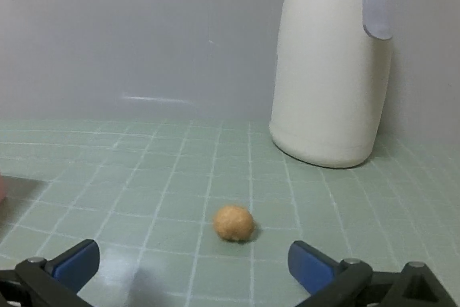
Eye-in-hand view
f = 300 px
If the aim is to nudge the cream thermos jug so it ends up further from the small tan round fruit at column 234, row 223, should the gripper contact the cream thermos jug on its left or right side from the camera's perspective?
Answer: Left.
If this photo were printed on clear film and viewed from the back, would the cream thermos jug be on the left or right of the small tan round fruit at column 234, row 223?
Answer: Left.
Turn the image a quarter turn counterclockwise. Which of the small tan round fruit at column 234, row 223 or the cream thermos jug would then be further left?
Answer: The cream thermos jug.
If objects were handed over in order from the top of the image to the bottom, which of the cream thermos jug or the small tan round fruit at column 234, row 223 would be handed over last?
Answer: The small tan round fruit.
